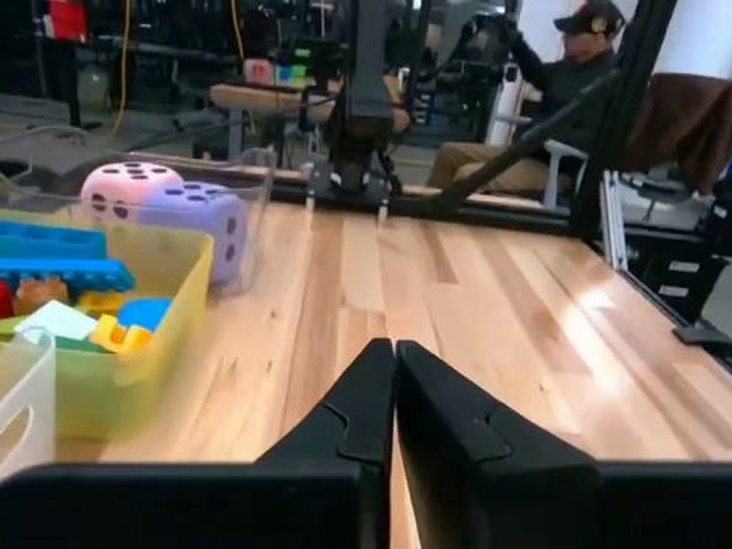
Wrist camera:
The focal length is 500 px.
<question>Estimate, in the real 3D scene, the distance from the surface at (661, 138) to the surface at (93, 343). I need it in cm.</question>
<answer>334</answer>
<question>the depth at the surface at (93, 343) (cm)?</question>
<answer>30</answer>
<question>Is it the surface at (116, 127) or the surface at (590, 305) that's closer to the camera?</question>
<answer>surface at (590, 305)</answer>
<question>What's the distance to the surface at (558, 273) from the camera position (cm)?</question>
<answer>63</answer>
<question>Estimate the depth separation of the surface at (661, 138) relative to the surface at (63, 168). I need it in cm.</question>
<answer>230</answer>
